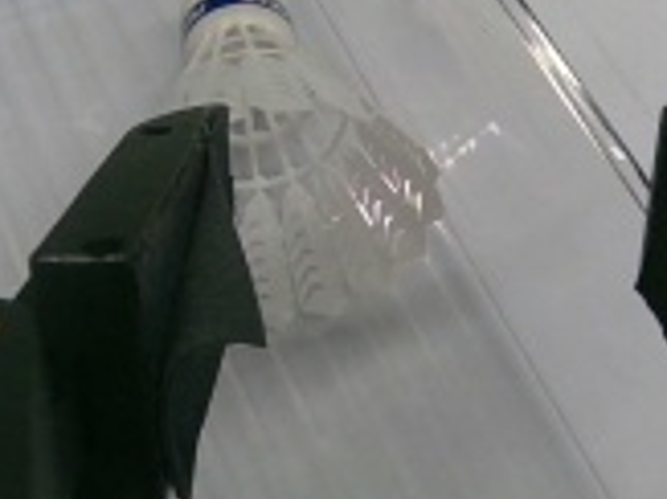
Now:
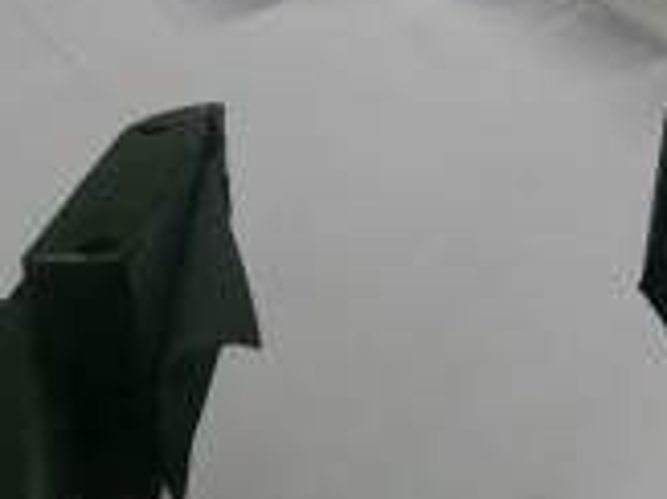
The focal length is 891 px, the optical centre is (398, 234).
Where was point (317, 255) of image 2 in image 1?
out of view
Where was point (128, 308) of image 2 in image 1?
on the gripper
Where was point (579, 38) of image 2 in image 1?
out of view
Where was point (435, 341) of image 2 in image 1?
out of view
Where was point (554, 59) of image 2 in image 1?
out of view
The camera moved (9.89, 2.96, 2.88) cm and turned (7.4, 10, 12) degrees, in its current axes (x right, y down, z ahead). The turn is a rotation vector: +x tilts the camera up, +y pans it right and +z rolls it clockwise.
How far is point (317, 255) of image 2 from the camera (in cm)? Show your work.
Match in image 1: out of view, so can't triangulate
Depth ≈ 20.3 cm
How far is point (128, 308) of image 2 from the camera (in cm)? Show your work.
Match in image 1: it moves with the camera, so can't triangulate
Depth ≈ 7.7 cm
